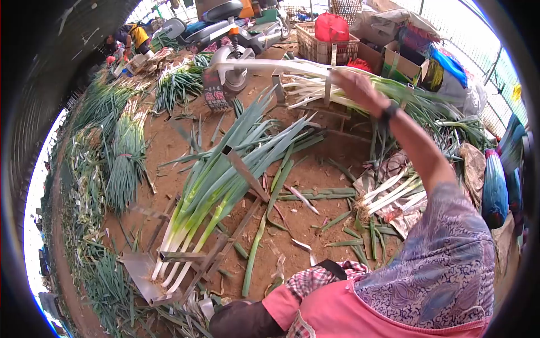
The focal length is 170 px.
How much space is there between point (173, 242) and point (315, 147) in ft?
2.737

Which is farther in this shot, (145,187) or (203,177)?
(145,187)

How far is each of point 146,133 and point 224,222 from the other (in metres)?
1.215

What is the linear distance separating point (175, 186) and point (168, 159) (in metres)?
0.241

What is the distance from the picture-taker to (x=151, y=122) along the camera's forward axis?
1.335 metres

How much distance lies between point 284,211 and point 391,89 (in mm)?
779

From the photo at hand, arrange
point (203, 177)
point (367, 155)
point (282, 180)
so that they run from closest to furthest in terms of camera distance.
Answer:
point (203, 177) → point (282, 180) → point (367, 155)

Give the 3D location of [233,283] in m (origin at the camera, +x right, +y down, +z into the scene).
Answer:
(-0.183, 0.515, 0.707)

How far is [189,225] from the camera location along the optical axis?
0.598 meters

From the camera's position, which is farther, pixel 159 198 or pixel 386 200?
pixel 159 198

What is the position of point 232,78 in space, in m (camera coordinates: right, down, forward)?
(-0.284, -0.712, 1.096)

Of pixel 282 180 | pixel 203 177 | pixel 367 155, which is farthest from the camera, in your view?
pixel 367 155

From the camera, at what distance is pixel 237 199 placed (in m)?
0.651

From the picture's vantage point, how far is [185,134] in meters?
1.118

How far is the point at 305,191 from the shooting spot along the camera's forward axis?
2.695 ft

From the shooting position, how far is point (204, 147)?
40.13 inches

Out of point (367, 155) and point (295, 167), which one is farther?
point (367, 155)

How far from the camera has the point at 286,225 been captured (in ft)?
2.537

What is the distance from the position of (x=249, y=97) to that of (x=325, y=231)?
1.044m

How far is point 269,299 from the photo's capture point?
0.352 m

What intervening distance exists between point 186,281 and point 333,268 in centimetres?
80.4

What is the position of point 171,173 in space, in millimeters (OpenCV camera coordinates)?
(-666, -18, 1020)

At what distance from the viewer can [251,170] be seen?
25.59 inches
